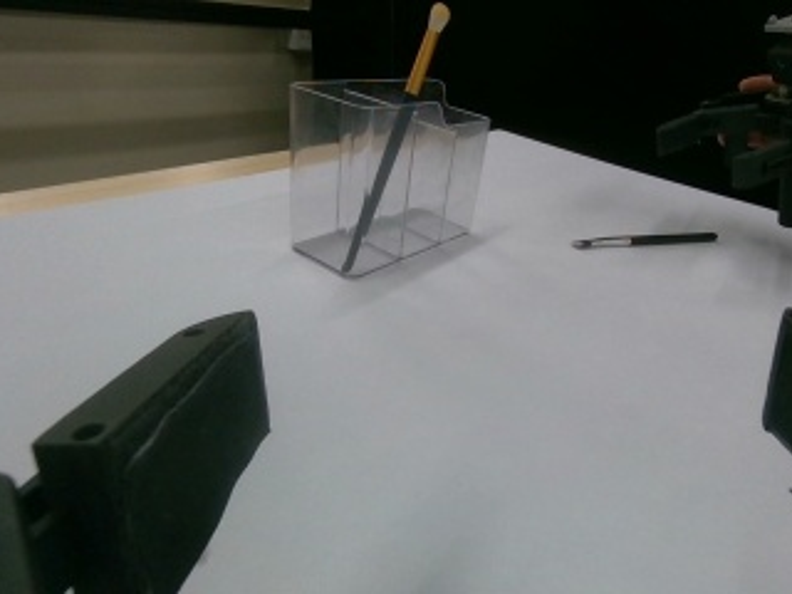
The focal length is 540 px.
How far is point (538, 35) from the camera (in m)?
1.260
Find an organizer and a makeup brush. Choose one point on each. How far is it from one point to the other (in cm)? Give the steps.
Organizer: at (350, 115), depth ≈ 27.9 cm
Makeup brush: at (392, 154), depth ≈ 30.1 cm
Gap across the image ≈ 2.4 cm
Depth gap = 30.1 - 27.9 = 2.2 cm
Distance = sqrt(gap across the image^2 + depth gap^2) = sqrt(2.4^2 + 2.2^2) = 3.3 cm
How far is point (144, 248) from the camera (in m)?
0.312
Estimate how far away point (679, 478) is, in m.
0.224
